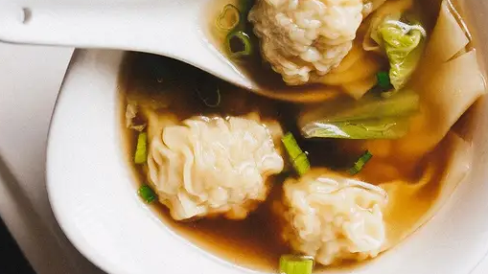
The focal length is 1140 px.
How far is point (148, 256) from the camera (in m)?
0.37
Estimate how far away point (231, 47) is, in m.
0.41
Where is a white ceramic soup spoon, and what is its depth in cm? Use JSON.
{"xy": [138, 23], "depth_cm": 36.4}
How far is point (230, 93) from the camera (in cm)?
42.1
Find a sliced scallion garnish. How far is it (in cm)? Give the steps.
Pixel: (295, 154)
Edge pixels: (286, 133), (305, 172)
Size in the image = sqrt((305 - 286)^2 + (172 - 133)^2) = 43 px
Actual size: about 1.6 cm
Depth = focal length * actual size / size in the image = 1140 * 1.6 / 43 = 42.4 cm
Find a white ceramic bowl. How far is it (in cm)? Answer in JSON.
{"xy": [423, 254], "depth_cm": 37.9}
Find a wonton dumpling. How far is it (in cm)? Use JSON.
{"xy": [316, 8], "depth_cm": 37.9}
